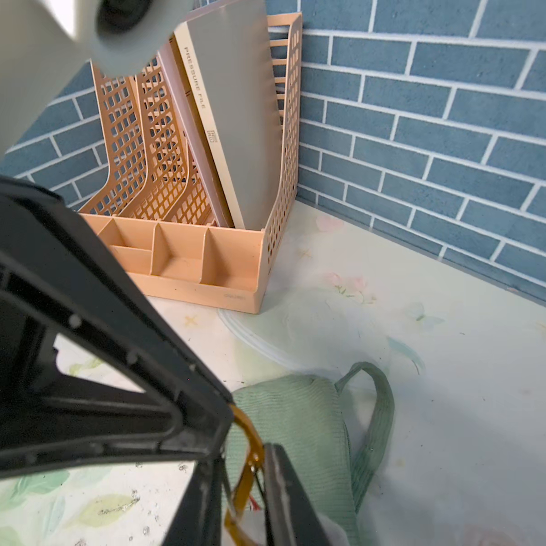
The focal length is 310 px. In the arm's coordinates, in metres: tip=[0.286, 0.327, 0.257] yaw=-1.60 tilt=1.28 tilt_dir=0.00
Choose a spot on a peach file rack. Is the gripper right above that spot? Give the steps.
Peach file rack: at (186, 260)
Spot straight below the gripper: (236, 458)
Offset right in the picture ≈ -0.098 m
Offset up in the picture ≈ 0.340 m
Picture right, in the arm's axes = (cos(yaw), sin(yaw)) = (cos(-1.60), sin(-1.60)) = (-0.029, -1.000)
Picture up, in the arm's axes = (-sin(yaw), cos(yaw)) = (1.000, -0.029)
Move = offset right × picture right + offset up × picture up = -0.098 × (-0.029, -1.000) + 0.340 × (1.000, -0.029) = (0.343, 0.088) m
Goal = tip + move = (0.286, 0.327) + (0.343, 0.088) = (0.629, 0.415) m
Distance to move = √(0.343² + 0.088²) = 0.354 m
Lined up (within 0.02 m)? 0.354 ≥ 0.02, so no
